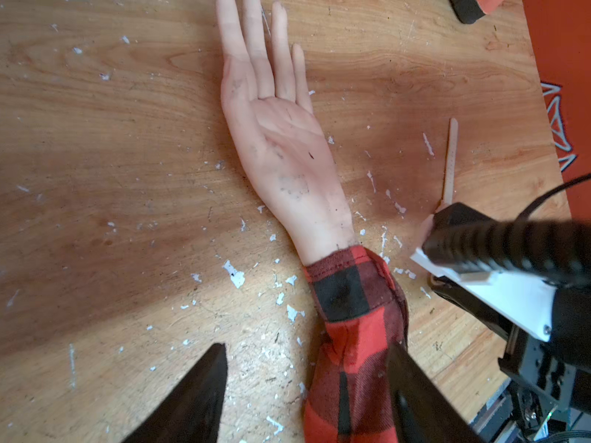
How far must the end effector move forward until its tips are level with the red sleeve near [358, 296]? Tell me briefly.
The approach depth from the fingertips to the red sleeve near [358, 296] is about 0.060 m.
Operator question: is the red sleeve near [358, 296] to the gripper's left in this view? Yes or no?
No
